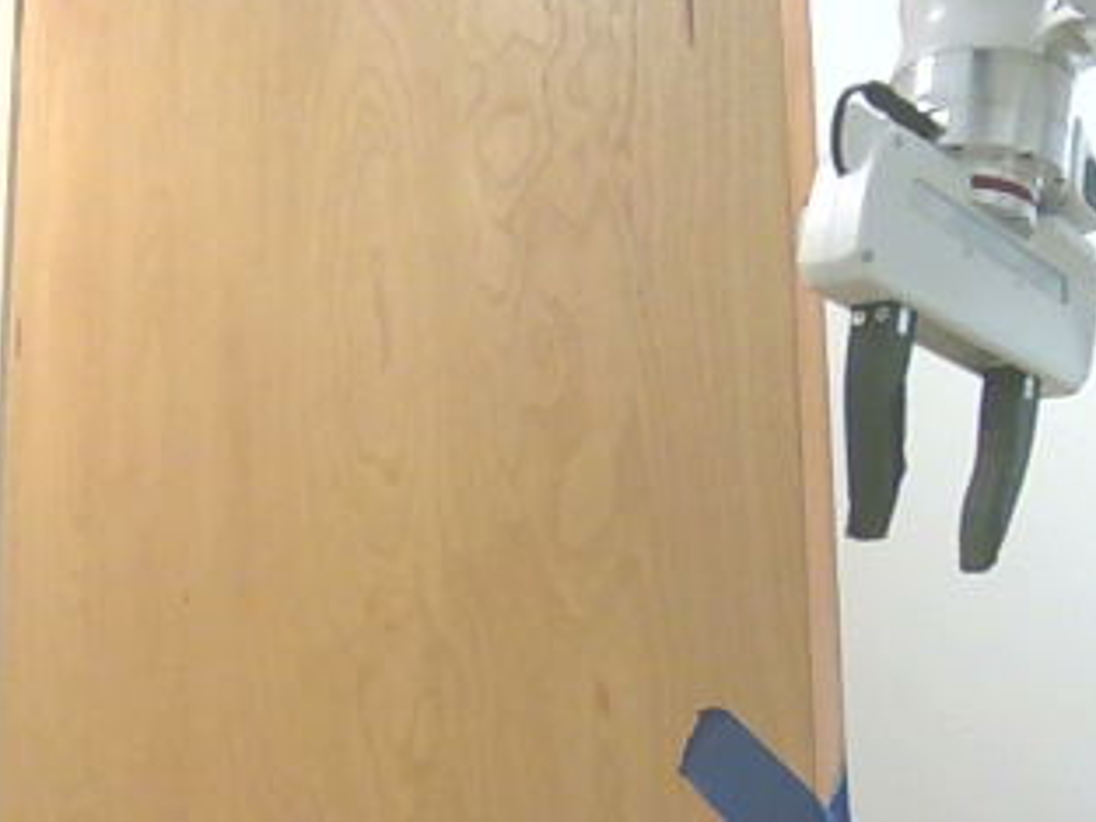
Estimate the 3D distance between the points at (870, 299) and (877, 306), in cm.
0.6
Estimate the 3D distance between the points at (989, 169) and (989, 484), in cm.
14.5
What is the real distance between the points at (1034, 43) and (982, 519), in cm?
21.6
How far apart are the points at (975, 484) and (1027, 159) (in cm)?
15.0
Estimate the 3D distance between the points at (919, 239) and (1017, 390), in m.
0.106
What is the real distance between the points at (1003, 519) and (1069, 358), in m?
0.094
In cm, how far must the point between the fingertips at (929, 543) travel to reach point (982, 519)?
4.4
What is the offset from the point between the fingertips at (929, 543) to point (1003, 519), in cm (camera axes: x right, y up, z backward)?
4.1, 1.2, -1.8
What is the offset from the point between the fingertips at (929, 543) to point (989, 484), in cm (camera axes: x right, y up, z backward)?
3.7, 3.0, -2.6
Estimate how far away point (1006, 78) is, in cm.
61.1
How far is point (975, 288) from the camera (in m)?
0.625
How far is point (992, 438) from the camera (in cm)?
66.1
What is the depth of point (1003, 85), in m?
0.610
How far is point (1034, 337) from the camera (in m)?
0.655
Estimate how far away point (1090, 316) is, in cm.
68.3
